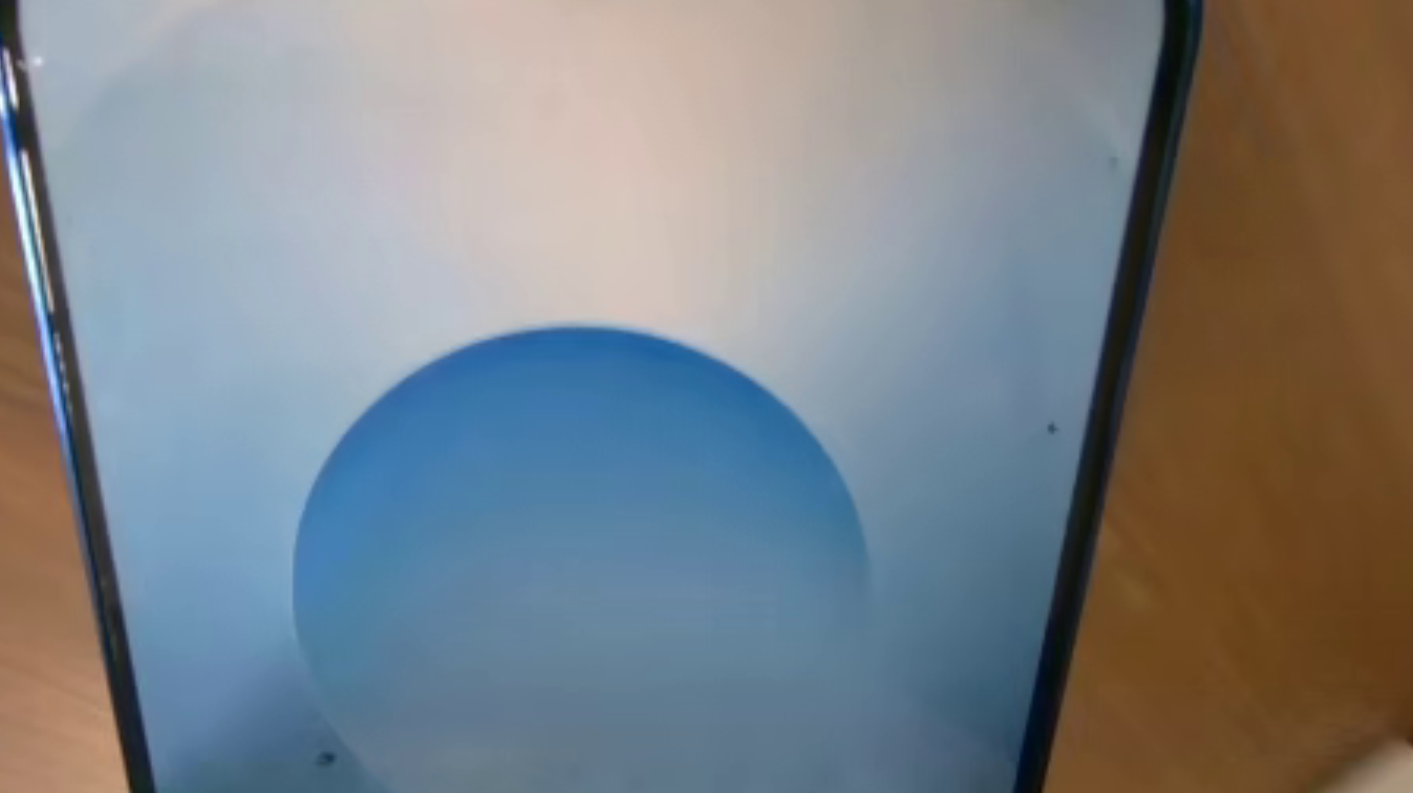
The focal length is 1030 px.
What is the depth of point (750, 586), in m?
0.076
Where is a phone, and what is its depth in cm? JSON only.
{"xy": [590, 269], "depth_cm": 6.8}
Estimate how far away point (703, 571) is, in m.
0.076
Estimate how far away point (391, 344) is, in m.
0.070
